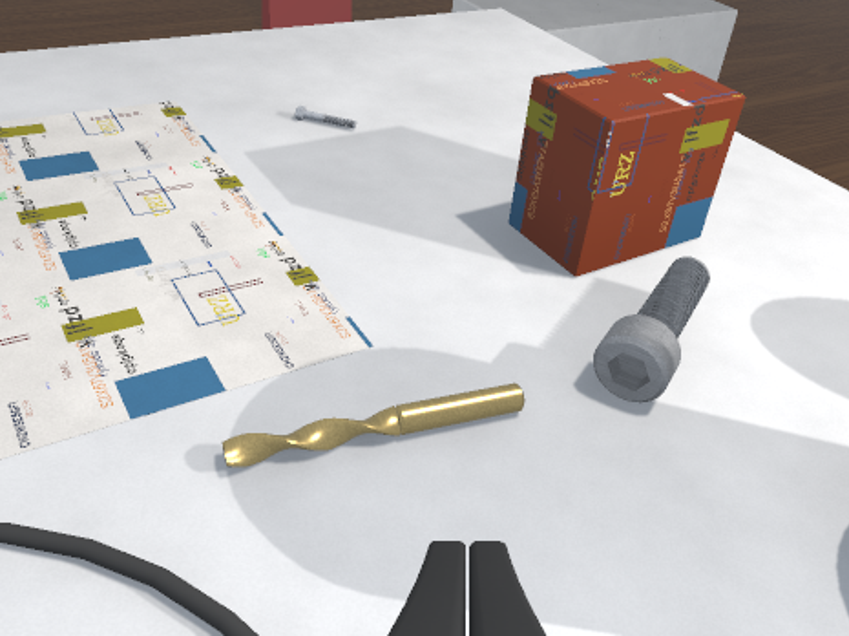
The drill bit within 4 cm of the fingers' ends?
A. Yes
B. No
B. No
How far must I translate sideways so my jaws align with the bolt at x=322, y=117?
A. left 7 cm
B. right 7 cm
A. left 7 cm
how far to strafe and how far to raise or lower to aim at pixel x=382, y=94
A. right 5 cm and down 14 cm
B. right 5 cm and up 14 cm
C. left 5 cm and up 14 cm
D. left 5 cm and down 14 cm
C. left 5 cm and up 14 cm
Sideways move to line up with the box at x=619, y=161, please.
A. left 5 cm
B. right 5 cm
B. right 5 cm
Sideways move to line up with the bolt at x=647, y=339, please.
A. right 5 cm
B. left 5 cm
A. right 5 cm
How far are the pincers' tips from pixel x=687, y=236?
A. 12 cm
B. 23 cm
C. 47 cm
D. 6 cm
B. 23 cm
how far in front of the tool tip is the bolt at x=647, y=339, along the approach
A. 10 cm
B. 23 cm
A. 10 cm
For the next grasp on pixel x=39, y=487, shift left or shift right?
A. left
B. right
A. left
